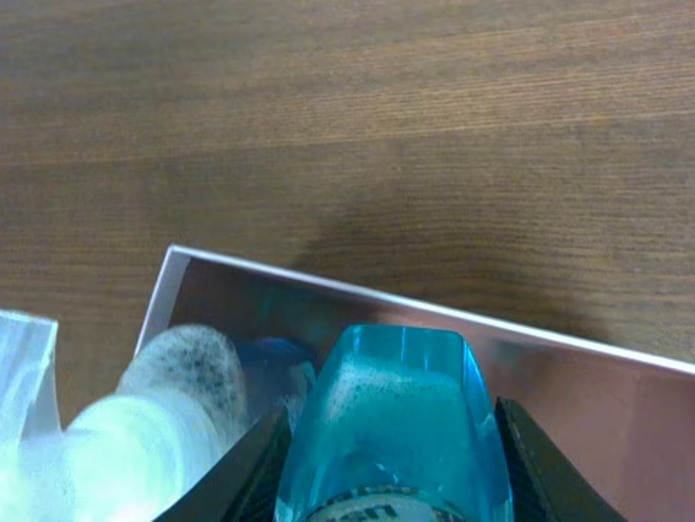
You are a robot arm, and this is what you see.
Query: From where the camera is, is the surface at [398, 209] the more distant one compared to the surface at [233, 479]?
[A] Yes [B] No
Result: [A]
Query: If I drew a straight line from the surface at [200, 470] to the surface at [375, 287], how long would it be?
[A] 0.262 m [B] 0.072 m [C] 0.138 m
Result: [C]
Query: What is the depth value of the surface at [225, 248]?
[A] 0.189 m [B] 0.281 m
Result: [B]
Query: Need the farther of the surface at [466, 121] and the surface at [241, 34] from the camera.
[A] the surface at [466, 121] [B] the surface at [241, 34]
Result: [B]
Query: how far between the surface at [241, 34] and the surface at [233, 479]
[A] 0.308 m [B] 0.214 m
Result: [A]
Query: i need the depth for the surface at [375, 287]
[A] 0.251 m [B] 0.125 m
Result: [A]
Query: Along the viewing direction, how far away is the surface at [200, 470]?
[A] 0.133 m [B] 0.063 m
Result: [A]
